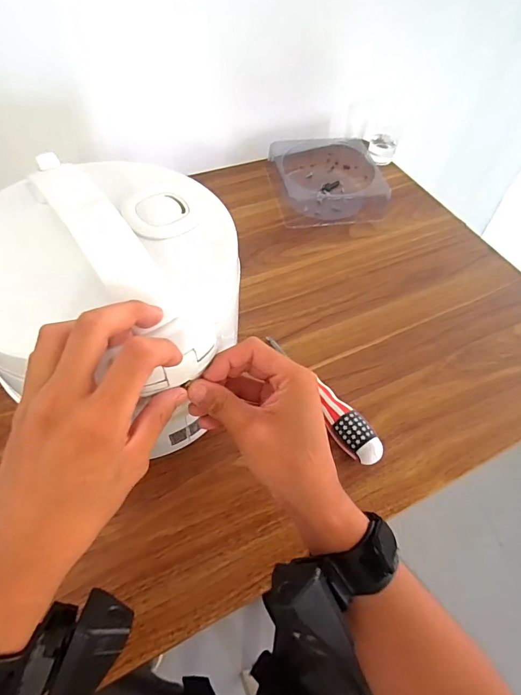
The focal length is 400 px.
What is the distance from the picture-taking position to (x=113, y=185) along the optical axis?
324mm

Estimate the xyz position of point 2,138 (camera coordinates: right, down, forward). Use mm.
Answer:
(-334, -271, 524)

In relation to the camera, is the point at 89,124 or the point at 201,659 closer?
the point at 89,124

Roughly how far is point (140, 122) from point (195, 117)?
0.092m

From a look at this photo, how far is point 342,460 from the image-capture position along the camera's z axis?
0.410 m

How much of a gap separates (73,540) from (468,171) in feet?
4.610

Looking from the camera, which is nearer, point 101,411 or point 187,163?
point 101,411

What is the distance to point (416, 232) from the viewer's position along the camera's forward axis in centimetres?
65.9

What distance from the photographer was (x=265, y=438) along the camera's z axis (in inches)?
10.33

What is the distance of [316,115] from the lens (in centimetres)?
74.6

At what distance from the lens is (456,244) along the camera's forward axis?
0.646 metres

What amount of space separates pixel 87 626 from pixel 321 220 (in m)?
0.596

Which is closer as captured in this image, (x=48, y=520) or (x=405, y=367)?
(x=48, y=520)

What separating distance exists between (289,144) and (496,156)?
0.830m

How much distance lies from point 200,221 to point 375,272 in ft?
1.164

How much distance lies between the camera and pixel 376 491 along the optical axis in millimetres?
401

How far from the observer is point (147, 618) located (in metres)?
0.331

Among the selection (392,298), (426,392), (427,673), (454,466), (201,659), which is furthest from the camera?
(201,659)

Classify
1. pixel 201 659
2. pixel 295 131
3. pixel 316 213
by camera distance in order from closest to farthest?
pixel 316 213 → pixel 295 131 → pixel 201 659

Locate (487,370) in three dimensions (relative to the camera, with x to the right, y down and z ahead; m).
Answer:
(0.280, 0.028, 0.497)

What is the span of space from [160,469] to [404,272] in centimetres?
43.3

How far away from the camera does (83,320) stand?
0.677 ft

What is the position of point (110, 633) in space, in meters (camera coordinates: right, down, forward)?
(-0.082, 0.156, 0.220)
